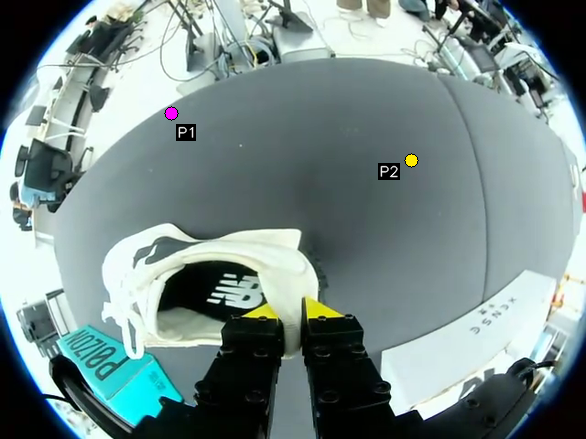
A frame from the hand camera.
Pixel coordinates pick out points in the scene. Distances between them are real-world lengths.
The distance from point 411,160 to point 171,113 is 32cm.
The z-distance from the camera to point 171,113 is 20cm.
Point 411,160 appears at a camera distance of 18cm.
